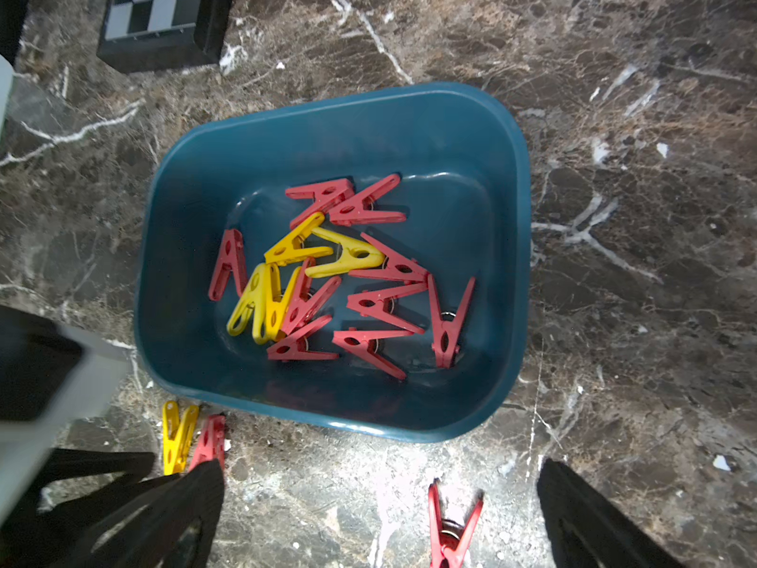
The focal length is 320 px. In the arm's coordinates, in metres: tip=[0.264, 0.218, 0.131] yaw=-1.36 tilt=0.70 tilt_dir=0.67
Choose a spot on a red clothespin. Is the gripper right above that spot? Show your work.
Red clothespin: pixel (447, 330)
Going straight down, the gripper lands at: (419, 431)
Offset right in the picture: about 0.005 m
Offset up in the picture: about 0.044 m
Picture right, in the arm's axes = (cos(yaw), sin(yaw)) = (cos(-1.36), sin(-1.36)) = (0.209, -0.978)
Picture up, in the arm's axes = (-sin(yaw), cos(yaw)) = (0.978, 0.209)
Move = offset right * picture right + offset up * picture up = 0.005 * (0.209, -0.978) + 0.044 * (0.978, 0.209) = (0.044, 0.004) m
Target = tip + move = (0.264, 0.218) + (0.044, 0.004) = (0.308, 0.222) m
Distance to move = sqrt(0.044^2 + 0.004^2) = 0.044 m
Lined up (within 0.02 m)? 0.044 >= 0.02, so no
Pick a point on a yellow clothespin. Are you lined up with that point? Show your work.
Yellow clothespin: pixel (176, 429)
Going straight down, the gripper lands at: (419, 431)
Offset right in the picture: about -0.230 m
Offset up in the picture: about -0.034 m
Picture right, in the arm's axes = (cos(yaw), sin(yaw)) = (cos(-1.36), sin(-1.36)) = (0.209, -0.978)
Picture up, in the arm's axes = (-sin(yaw), cos(yaw)) = (0.978, 0.209)
Move = offset right * picture right + offset up * picture up = -0.230 * (0.209, -0.978) + (-0.034) * (0.978, 0.209) = (-0.081, 0.218) m
Target = tip + move = (0.264, 0.218) + (-0.081, 0.218) = (0.183, 0.436) m
Distance to move = sqrt((-0.081)^2 + 0.218^2) = 0.233 m
Lined up (within 0.02 m)? 0.233 >= 0.02, so no
